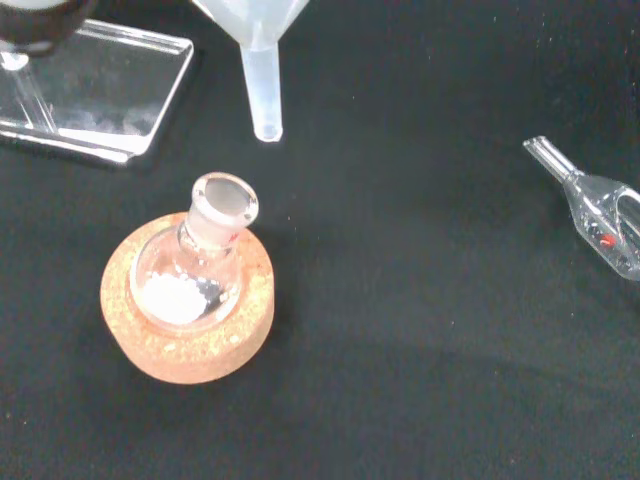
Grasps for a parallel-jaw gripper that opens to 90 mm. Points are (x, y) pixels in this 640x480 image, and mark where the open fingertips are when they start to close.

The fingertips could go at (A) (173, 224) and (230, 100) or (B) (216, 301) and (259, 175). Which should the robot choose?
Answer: B

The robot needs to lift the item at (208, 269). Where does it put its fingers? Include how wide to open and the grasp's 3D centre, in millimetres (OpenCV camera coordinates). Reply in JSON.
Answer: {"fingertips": [[138, 222], [289, 235]], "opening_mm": 63, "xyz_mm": [-46, -5, 259]}

